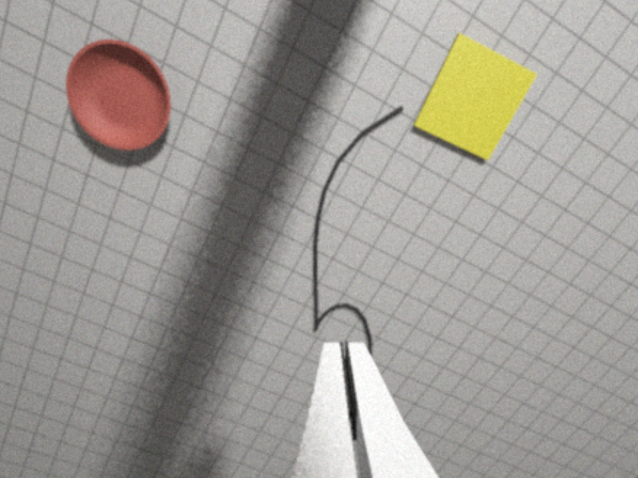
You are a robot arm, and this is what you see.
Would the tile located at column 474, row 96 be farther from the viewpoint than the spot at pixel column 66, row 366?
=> no
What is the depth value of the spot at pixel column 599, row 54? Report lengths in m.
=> Estimated at 0.333 meters.
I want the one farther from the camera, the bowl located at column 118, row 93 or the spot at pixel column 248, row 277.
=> the spot at pixel column 248, row 277
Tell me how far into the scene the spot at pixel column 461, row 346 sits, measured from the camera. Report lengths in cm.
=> It's 42.9 centimeters away.
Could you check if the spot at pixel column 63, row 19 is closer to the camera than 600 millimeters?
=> yes
